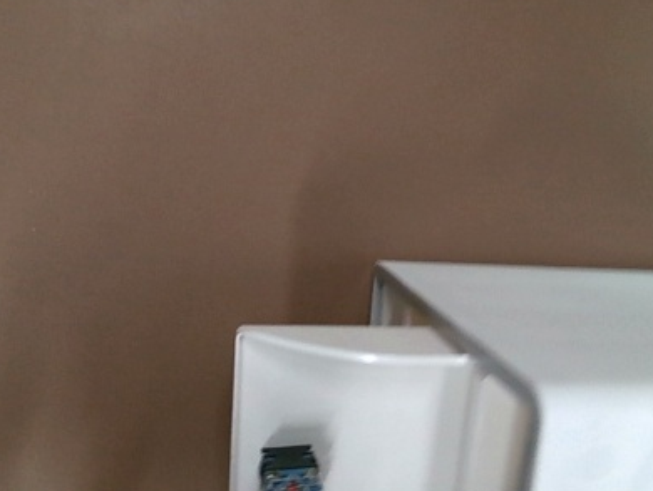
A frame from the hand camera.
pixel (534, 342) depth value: 34.6 centimeters.
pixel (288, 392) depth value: 39.4 centimeters.
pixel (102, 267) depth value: 50.8 centimeters.
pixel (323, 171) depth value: 52.6 centimeters.
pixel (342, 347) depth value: 35.5 centimeters.
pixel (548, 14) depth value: 53.5 centimeters.
